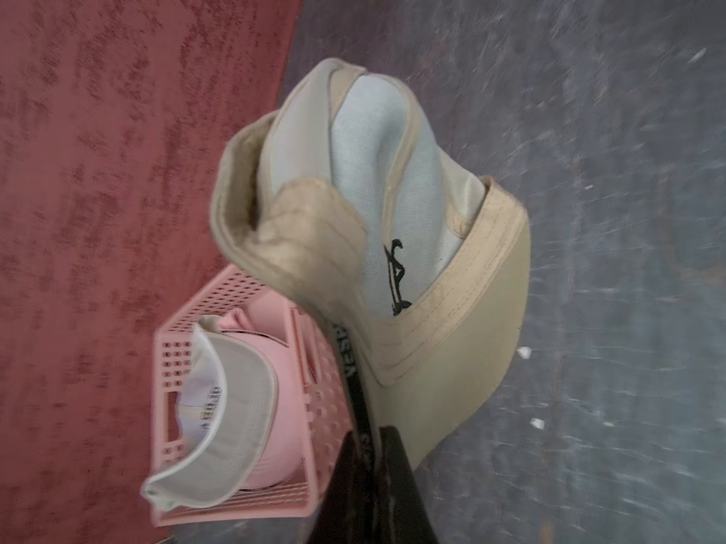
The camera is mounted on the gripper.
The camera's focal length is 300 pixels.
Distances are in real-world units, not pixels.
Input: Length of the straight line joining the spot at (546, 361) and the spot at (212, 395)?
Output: 16.3 inches
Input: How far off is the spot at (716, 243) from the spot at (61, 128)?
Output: 24.9 inches
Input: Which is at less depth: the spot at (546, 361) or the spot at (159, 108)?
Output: the spot at (546, 361)
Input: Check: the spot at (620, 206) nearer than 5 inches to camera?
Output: no
